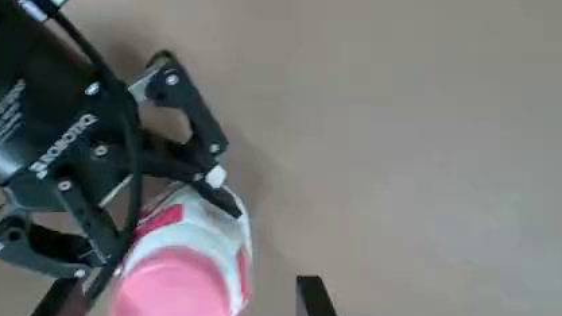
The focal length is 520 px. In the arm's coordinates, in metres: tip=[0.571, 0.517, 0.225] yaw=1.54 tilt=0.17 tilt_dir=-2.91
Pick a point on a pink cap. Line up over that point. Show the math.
Pink cap: pixel (173, 312)
Spot straight below the gripper: (193, 292)
Error right in the image ≈ -0.005 m
Error up in the image ≈ -0.004 m
Image right, in the arm's axes = (cos(yaw), sin(yaw)) = (cos(1.54), sin(1.54)) = (0.031, 1.000)
Image up, in the arm's axes = (-sin(yaw), cos(yaw)) = (-1.000, 0.031)
Move = error right × image right + error up × image up = -0.005 × (0.031, 1.000) + (-0.004) × (-1.000, 0.031) = (0.004, -0.005) m
New position = tip + move = (0.571, 0.517) + (0.004, -0.005) = (0.575, 0.512) m
Length of the move = √(0.004² + (-0.005)²) = 0.006 m
Lined up already (within 0.02 m)? 0.006 < 0.02, so yes
